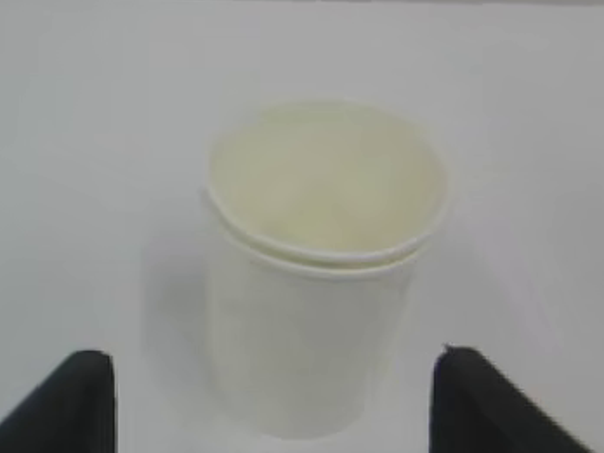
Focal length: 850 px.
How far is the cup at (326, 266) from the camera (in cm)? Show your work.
Physical size ≈ 10.0 cm
Opposite edges: (326, 101), (326, 433)
Size in pixels = 433 - 101 = 332 px
Distance = focal length * physical size / size in pixels = 850 * 10.0 / 332 = 25.6 cm
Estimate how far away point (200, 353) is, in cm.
28.3
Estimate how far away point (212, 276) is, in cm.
23.7
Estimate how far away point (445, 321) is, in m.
0.303
